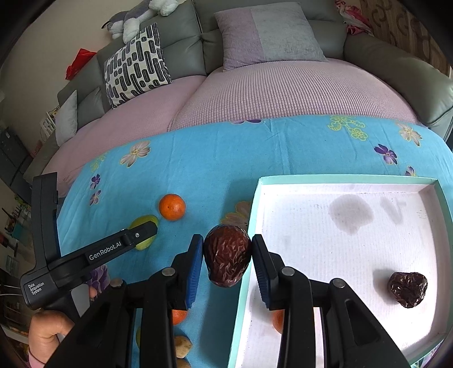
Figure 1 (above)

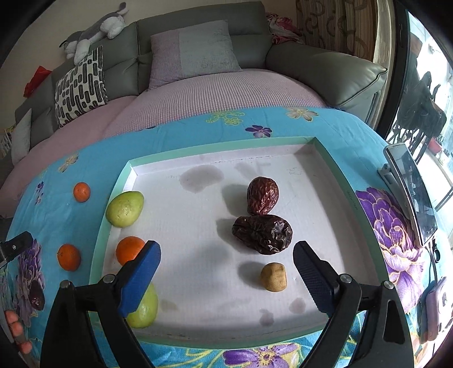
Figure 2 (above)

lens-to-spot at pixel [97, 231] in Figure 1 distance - 9.9 inches.
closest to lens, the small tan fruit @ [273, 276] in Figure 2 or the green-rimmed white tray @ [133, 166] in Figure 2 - The small tan fruit.
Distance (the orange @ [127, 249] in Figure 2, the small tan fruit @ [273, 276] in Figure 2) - 5.3 inches.
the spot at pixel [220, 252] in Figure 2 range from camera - 6.5 inches.
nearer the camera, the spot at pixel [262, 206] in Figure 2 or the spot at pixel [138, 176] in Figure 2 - The spot at pixel [262, 206] in Figure 2.
